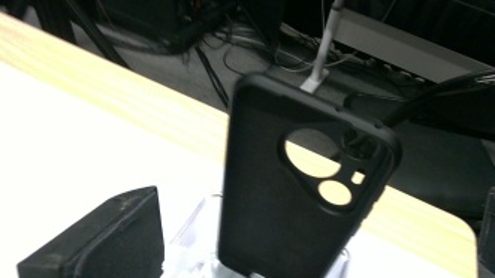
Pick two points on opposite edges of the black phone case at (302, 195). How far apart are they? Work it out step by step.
True span ≈ 7.6 cm
Edges: (227, 157), (359, 224)
Span in the image = √((359 - 227)² + (224 - 157)²) = 148 px
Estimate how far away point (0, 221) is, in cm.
24.1
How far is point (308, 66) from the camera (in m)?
1.78
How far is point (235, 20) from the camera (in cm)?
192.3
